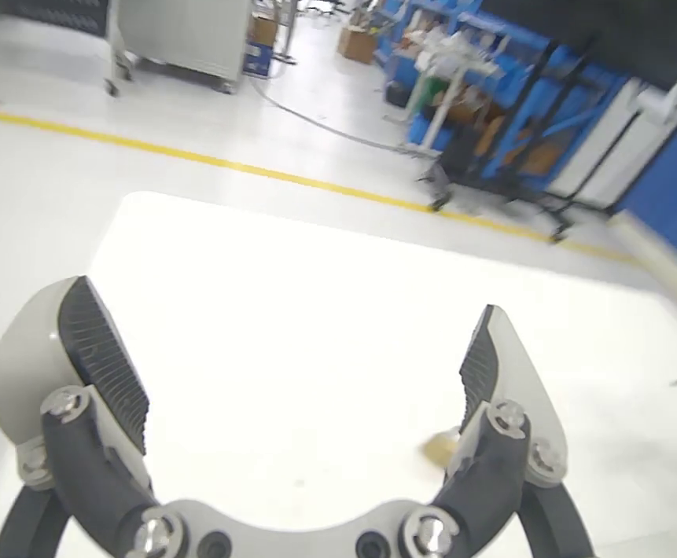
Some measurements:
Question: which is deeper the padlock at (x=439, y=446) or the spot at (x=481, y=544)
Answer: The padlock at (x=439, y=446)

Question: How far apart, point to point, are the spot at (x=69, y=12) and the spot at (x=664, y=237) (metres)? Roughly is fine.
Answer: Approx. 4.5 m

Question: Tell me if the spot at (x=664, y=237) is nearer to the camera than 5.2 m. Return a boolean.
Answer: True

Question: Distance from camera to the spot at (x=571, y=134): does it exceed 5 m? Return a boolean.
Answer: False

Question: How much distance separates the camera from the spot at (x=69, y=12) (metres)? Roughly is fine.
Answer: Approx. 2.2 m

Question: Determine whether the spot at (x=404, y=246) or the spot at (x=198, y=44) is closer to the camera.
Answer: The spot at (x=404, y=246)

